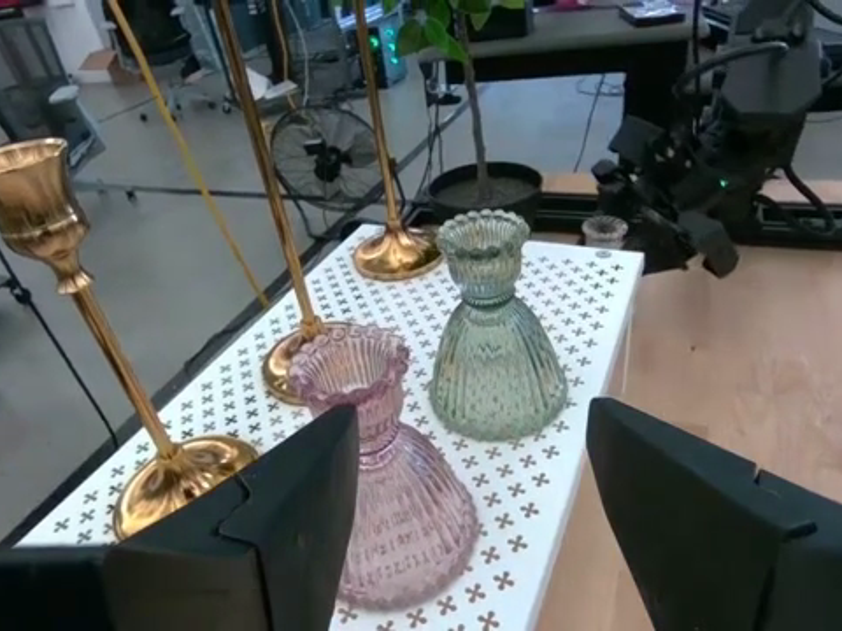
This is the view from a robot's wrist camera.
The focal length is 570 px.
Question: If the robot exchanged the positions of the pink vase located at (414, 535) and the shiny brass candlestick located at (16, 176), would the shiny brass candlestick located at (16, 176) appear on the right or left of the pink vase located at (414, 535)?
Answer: right

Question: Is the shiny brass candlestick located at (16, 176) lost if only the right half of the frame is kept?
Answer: yes

